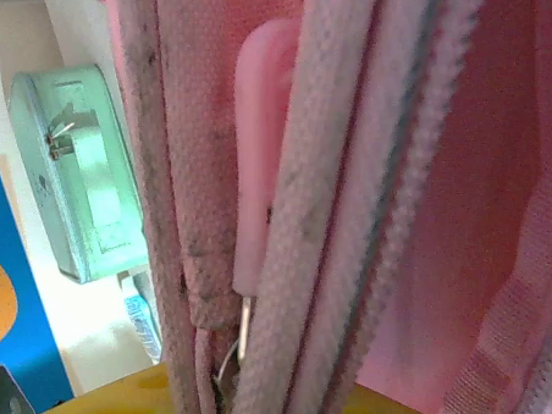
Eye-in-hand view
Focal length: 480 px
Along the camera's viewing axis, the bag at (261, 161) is 63 mm out.
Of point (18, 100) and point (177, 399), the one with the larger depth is point (18, 100).
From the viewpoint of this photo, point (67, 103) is 505 mm away.
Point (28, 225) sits 678 mm from the camera.
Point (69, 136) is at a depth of 497 mm.
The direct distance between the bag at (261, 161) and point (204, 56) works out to 16 mm.
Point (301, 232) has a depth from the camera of 53 mm.
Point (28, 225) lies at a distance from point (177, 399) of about 705 mm.
